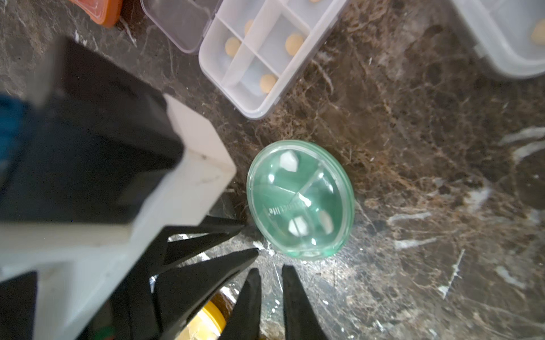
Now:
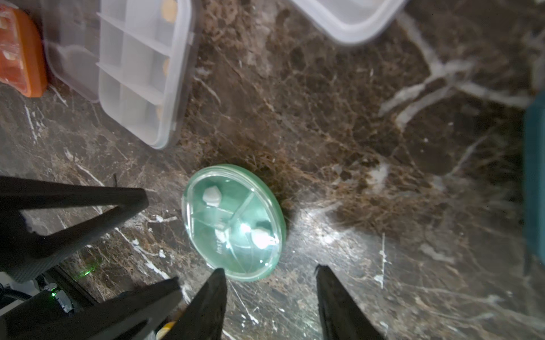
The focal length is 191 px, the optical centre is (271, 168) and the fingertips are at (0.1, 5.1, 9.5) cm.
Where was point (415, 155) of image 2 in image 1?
[521, 187]
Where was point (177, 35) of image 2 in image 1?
[325, 15]
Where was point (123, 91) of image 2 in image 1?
[239, 51]
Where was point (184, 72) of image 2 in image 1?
[312, 52]
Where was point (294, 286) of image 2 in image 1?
[349, 281]
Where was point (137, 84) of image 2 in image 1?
[253, 49]
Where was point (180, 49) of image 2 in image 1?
[321, 29]
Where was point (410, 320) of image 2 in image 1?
[461, 332]
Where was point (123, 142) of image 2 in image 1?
[196, 101]
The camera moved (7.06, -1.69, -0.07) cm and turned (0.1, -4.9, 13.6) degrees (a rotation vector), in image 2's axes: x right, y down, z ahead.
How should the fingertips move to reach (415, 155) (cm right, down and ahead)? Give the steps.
Same point in image 1: (521, 187)
Lens distortion: small
Corrected for the turn = (521, 187) rotated by (-0.1, 4.9, -13.6) degrees = (568, 121)
Shift in x = 568 − 415 = 153 px
Pixels from centre = 568 − 271 = 297 px
Depth = (focal length × move right − pixels from centre × move ahead) / shift = (191 × 7.06 − 297 × (-0.07)) / 153 = (1348.46 − (-20.79)) / 153 = 1369.25 / 153 = 8.9 cm
Right of the camera = (x − centre x) × depth / focal length = (415 − 271) × 8.9 / 191 = 6.7 cm
Down from the camera = (y − centre y) × depth / focal length = (155 − 168) × 8.9 / 191 = -0.6 cm
From the fingertips = (right, down, depth) − fingertips = (6.7, -0.6, 8.9) − (0.1, 5.1, 9.5) = (6.6, -5.7, -0.6) cm
Between the fingers? no
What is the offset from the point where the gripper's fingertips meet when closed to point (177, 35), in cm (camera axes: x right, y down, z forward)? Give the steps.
Same point in image 1: (325, 15)
Lens distortion: small
Corrected for the turn = (325, 15) rotated by (-0.1, 4.9, -13.6) degrees = (304, 2)
Shift in x = 304 − 177 = 127 px
Pixels from centre = 304 − 271 = 33 px
Depth = (focal length × move right − pixels from centre × move ahead) / shift = (191 × 7.06 − 33 × (-0.07)) / 127 = (1348.46 − (-2.31)) / 127 = 1350.77 / 127 = 10.6 cm
Right of the camera ≈ -5.3 cm
Down from the camera ≈ -6.9 cm
From the fingertips = (right, down, depth) − fingertips = (-5.3, -6.9, 10.6) − (0.1, 5.1, 9.5) = (-5.4, -12.0, 1.1) cm
Between the fingers? no
